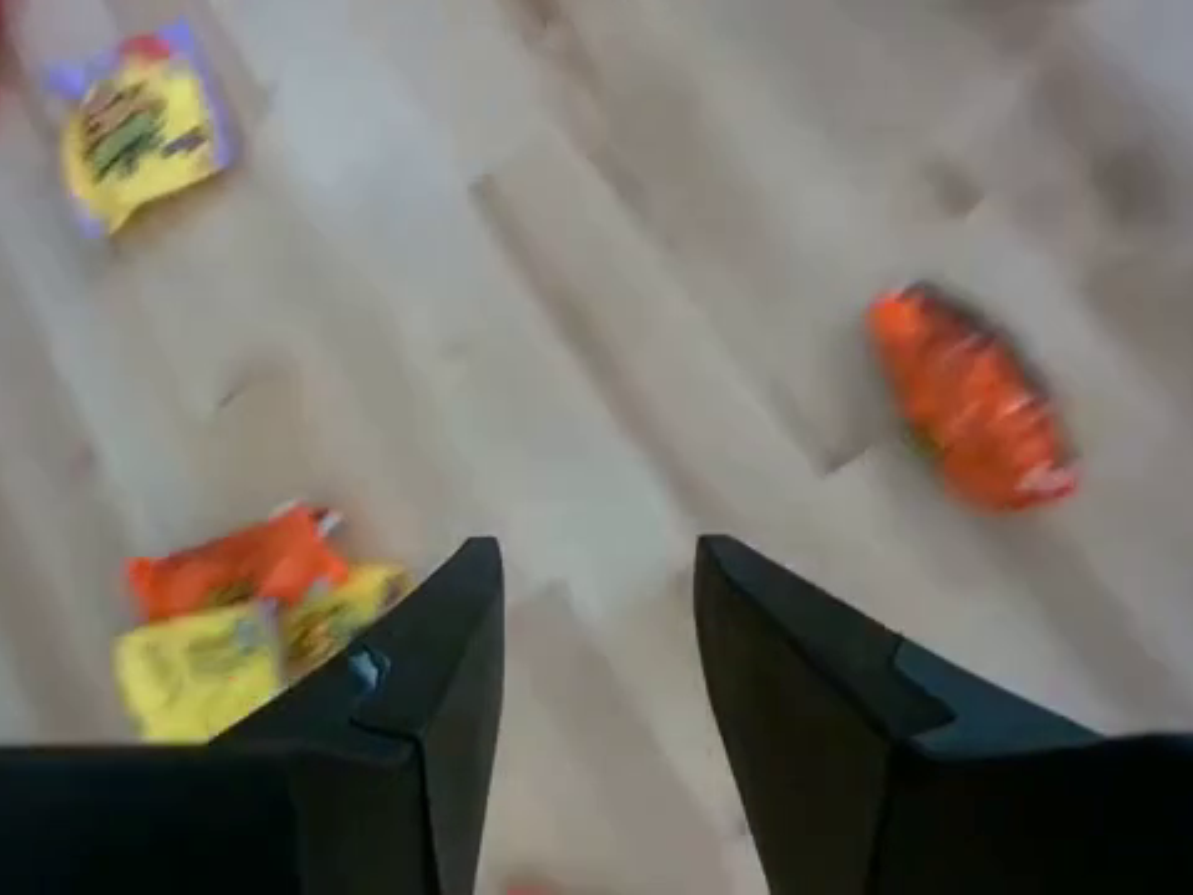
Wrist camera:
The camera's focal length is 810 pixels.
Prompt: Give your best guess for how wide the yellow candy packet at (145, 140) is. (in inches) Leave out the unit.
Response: 2.6

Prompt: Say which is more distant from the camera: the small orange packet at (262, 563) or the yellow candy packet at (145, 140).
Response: yellow candy packet

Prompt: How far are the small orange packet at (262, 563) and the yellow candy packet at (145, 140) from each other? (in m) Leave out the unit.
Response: 0.175

